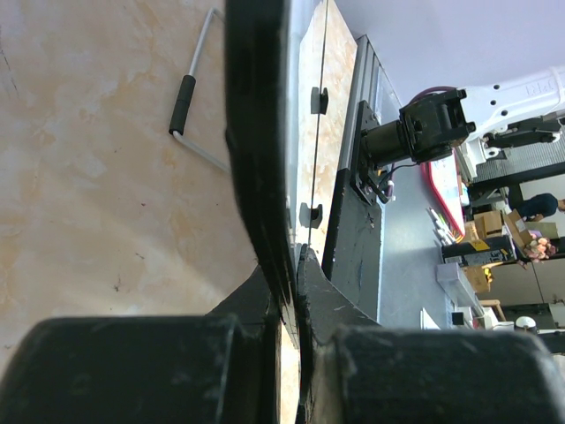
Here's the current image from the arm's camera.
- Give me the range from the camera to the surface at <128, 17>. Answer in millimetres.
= 241
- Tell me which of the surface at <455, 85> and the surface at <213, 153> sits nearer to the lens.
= surface at <213, 153>
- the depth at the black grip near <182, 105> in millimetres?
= 259
